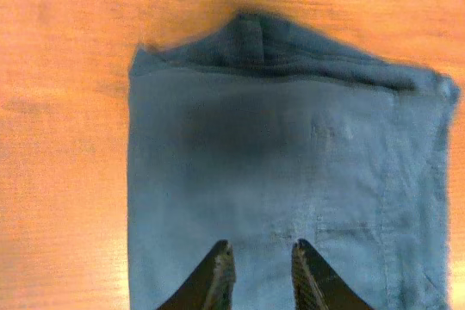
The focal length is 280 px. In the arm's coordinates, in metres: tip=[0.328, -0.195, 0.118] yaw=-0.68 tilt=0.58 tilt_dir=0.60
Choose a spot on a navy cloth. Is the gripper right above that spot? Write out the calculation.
Navy cloth: pixel (288, 132)
Spot straight below the gripper: (231, 214)
Gap right in the image ≈ 0.045 m
Gap up in the image ≈ 0.066 m
Image right, in the arm's axes = (cos(yaw), sin(yaw)) = (cos(-0.68), sin(-0.68)) = (0.778, -0.629)
Image up, in the arm's axes = (-sin(yaw), cos(yaw)) = (0.629, 0.778)
Move = gap right × image right + gap up × image up = 0.045 × (0.778, -0.629) + 0.066 × (0.629, 0.778) = (0.077, 0.023) m
New position = tip + move = (0.328, -0.195) + (0.077, 0.023) = (0.405, -0.172) m
Length of the move = √(0.077² + 0.023²) = 0.080 m
Lined up (within 0.02 m)? 0.080 ≥ 0.02, so no
